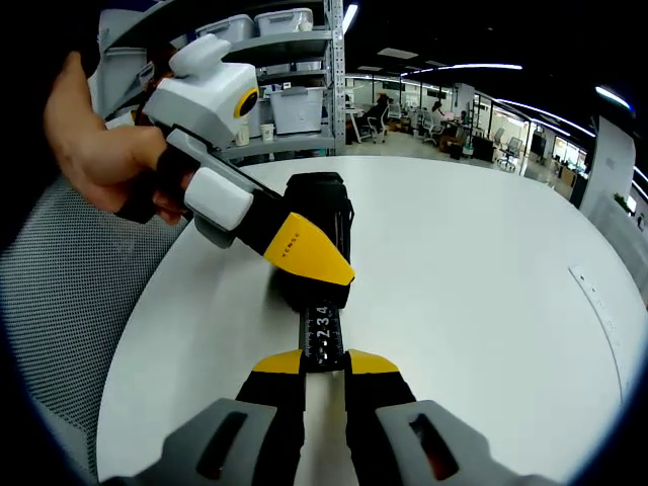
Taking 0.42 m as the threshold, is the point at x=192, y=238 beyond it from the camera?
No
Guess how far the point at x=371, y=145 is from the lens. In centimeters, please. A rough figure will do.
372 cm
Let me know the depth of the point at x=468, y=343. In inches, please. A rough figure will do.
5 in
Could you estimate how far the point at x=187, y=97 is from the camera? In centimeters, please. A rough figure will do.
8 cm
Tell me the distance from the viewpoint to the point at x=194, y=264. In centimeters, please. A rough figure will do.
20 cm
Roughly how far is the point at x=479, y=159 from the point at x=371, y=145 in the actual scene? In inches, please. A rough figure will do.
99 in
